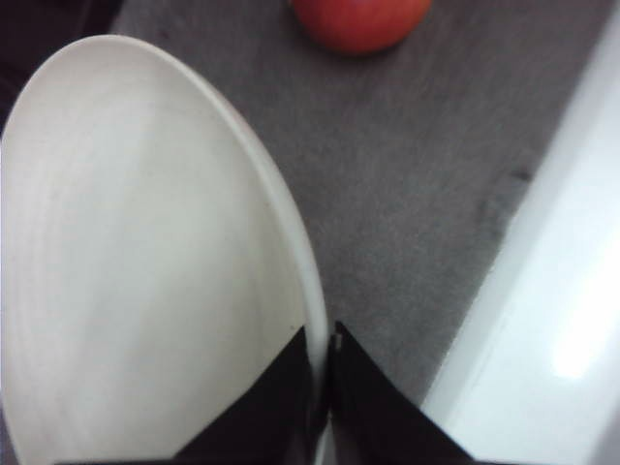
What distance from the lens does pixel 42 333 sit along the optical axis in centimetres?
21.7

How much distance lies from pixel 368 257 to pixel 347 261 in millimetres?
13

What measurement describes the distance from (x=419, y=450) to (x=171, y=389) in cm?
13.9

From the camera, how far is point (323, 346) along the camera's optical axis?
109 mm

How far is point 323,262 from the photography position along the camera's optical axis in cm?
26.8

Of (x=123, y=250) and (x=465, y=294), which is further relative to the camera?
(x=465, y=294)

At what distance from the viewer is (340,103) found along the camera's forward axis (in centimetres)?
27.3

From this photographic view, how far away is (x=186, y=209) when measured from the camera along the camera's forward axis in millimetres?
169

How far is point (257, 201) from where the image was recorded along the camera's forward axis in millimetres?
146

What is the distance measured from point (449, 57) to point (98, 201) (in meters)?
0.206

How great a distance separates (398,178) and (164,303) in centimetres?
14.9

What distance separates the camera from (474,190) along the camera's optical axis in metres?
0.252

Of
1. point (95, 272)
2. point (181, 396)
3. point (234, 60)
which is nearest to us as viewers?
point (181, 396)

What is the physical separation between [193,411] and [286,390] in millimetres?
104

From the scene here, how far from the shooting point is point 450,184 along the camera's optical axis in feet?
0.837

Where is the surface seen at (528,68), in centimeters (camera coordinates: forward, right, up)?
(25.0, 11.6, 9.2)

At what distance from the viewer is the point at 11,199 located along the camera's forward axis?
211 mm

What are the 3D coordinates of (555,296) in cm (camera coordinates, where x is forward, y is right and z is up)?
(24.0, 12.7, -3.5)

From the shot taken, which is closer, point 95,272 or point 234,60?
point 95,272

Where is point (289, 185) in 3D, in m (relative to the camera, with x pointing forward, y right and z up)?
(0.276, -0.021, 0.029)

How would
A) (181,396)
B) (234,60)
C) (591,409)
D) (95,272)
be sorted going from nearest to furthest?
(181,396) → (95,272) → (591,409) → (234,60)

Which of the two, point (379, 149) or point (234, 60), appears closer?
point (379, 149)

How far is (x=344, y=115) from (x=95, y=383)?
0.645 feet
